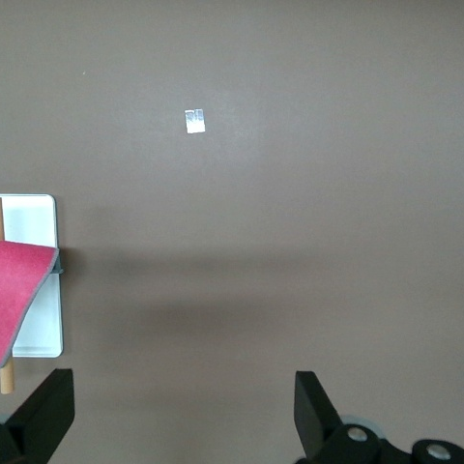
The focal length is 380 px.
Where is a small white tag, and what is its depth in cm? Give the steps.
Location: (195, 120)
Opposite edges: (193, 110), (196, 133)
Span in pixels = √((196 - 193)² + (133 - 110)²) = 23 px
Physical span ≈ 3.2 cm
Distance = focal length × physical span / span in pixels = 380 × 3.2 / 23 = 52.9 cm
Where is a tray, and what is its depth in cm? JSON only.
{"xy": [39, 314], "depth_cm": 55.4}
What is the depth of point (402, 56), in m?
0.508
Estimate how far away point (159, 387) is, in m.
0.574
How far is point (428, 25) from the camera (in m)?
0.502
